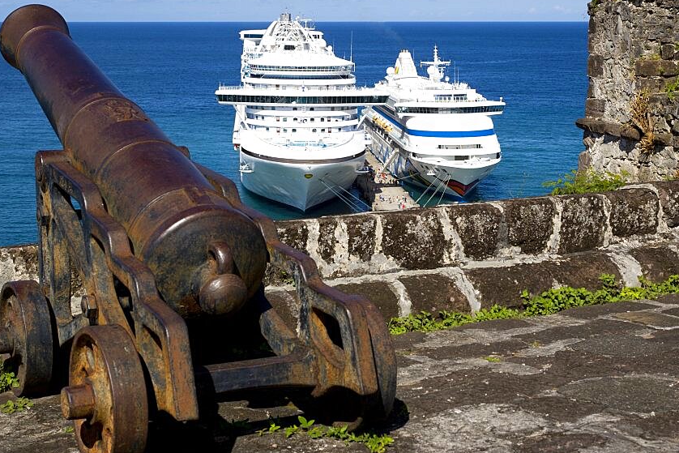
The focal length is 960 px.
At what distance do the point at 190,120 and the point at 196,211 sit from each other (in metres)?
61.5

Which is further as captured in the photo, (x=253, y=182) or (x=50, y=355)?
(x=253, y=182)

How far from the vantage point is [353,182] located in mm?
44679

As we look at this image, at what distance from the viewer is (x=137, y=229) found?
10.2ft

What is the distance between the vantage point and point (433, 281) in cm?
490

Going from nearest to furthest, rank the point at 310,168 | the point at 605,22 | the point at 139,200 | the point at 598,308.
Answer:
the point at 139,200
the point at 598,308
the point at 605,22
the point at 310,168

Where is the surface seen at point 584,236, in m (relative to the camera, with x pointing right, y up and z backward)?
(1.39, -0.06, -5.47)

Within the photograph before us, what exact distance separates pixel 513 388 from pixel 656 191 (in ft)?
8.57

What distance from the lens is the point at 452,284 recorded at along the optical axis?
492 centimetres

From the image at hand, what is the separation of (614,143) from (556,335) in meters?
5.29

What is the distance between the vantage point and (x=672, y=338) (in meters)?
4.25

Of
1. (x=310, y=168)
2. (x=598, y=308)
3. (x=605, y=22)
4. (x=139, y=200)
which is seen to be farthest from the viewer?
(x=310, y=168)

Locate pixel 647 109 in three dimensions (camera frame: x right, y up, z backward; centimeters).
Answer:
(274, 104, -853)

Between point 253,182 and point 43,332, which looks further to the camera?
point 253,182

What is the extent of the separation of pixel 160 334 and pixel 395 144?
4871cm

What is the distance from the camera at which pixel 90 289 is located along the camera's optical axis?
330cm

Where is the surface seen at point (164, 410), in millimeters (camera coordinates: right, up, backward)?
(-517, -545, -2847)

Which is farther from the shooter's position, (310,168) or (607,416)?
(310,168)

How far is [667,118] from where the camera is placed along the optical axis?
27.0 feet

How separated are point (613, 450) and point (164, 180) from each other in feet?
5.46

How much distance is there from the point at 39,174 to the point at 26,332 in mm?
622

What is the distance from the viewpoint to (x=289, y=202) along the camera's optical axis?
42640mm

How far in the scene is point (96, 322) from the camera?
338 cm
